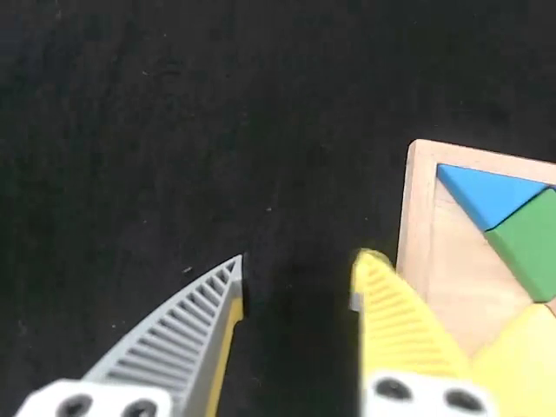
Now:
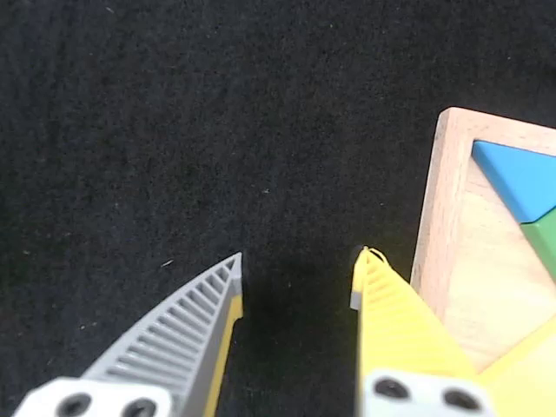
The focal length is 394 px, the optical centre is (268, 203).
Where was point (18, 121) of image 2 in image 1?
[66, 156]
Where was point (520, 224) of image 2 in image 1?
[484, 232]
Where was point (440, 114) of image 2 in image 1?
[410, 144]
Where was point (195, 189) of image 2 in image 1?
[210, 208]
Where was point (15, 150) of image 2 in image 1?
[62, 179]
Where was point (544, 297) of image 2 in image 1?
[511, 294]
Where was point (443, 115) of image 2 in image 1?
[411, 145]
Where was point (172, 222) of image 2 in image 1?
[192, 236]
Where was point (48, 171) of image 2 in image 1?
[89, 196]
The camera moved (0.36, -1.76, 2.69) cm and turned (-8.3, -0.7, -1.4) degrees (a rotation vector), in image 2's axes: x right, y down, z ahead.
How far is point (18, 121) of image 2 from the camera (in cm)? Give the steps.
Match in image 1: (66, 156)
Lens distortion: small
With the camera's turn undone = (66, 156) rotated by (8.3, 0.7, 1.4) degrees = (68, 92)
Disparity in x = 68 - 18 = 50 px
Pixels from centre = 68 - 268 = -200 px
Depth = (focal length * move right - pixels from centre * move ahead) / disparity = (394 * 0.36 - (-200) * 2.69) / 50 = (141.84 - (-538)) / 50 = 679.84 / 50 = 13.6 cm
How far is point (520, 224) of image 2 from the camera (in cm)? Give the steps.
Match in image 1: (484, 232)
Lens distortion: small
With the camera's turn undone = (484, 232) rotated by (8.3, 0.7, 1.4) degrees = (490, 180)
Disparity in y = 180 - 224 = -44 px
Pixels from centre = 180 - 203 = -23 px
Depth = (focal length * move down - pixels from centre * move ahead) / disparity = (394 * (-1.76) - (-23) * 2.69) / (-44) = (-693.44 - (-61.87)) / (-44) = -631.57 / (-44) = 14.4 cm
